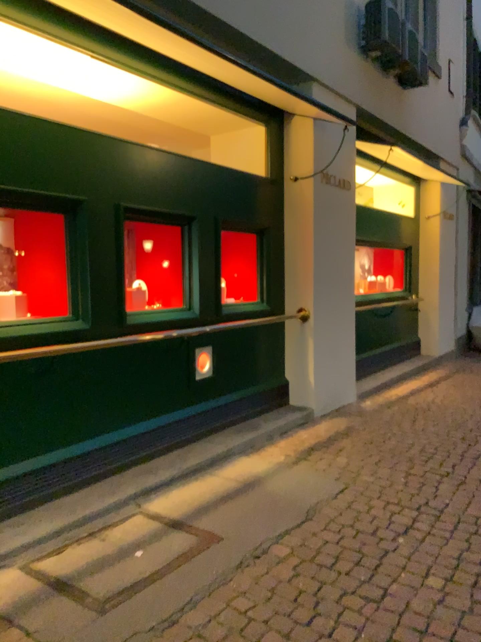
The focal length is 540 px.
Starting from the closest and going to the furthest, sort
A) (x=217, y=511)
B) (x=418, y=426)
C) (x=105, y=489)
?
1. (x=217, y=511)
2. (x=105, y=489)
3. (x=418, y=426)

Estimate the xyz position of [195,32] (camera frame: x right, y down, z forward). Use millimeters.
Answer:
(-246, -1570, 2998)

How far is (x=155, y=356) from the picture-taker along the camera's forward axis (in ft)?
12.4

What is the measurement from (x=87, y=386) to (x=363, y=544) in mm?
1805

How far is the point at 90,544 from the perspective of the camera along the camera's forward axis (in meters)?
2.61

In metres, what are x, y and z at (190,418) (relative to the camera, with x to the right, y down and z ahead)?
(-0.37, 0.80, 4.09)

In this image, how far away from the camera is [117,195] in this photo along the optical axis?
11.3 feet

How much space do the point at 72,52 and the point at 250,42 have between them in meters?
1.41

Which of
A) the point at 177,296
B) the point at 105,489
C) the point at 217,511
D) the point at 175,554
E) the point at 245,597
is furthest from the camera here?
the point at 177,296

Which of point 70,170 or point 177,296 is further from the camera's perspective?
point 177,296

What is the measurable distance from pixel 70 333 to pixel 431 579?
2.29 metres

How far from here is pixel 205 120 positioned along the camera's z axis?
4469mm

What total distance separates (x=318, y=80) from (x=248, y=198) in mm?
1258

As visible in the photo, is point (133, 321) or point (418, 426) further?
point (418, 426)

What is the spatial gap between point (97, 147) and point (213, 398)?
213 centimetres

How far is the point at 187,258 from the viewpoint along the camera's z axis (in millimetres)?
4145

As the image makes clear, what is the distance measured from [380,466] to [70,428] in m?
2.12

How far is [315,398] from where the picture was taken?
193 inches

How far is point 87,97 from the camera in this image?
4039mm

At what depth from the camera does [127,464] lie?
11.4 ft

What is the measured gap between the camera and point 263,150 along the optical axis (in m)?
4.82

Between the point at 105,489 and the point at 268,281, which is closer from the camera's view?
the point at 105,489

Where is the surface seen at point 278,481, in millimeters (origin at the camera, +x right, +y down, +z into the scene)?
(246, 1068, 3424)
